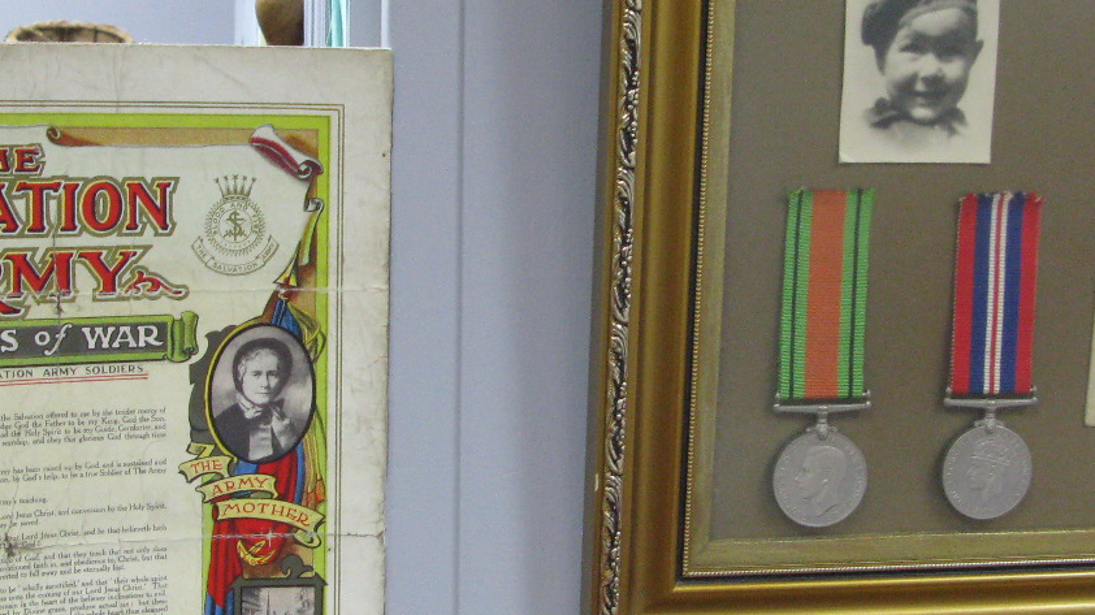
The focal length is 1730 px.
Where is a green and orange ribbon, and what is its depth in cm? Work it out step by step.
Position in the image: (823, 299)
Edges: (818, 406), (832, 191)
Size in pixels = sqrt((832 - 818)^2 + (406 - 191)^2) = 215 px
Real size ≈ 8.1 cm
Depth = focal length * real size / size in pixels = 1730 * 8.1 / 215 = 65.2 cm
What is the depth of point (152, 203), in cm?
62.6
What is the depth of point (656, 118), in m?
0.622
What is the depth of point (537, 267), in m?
0.650
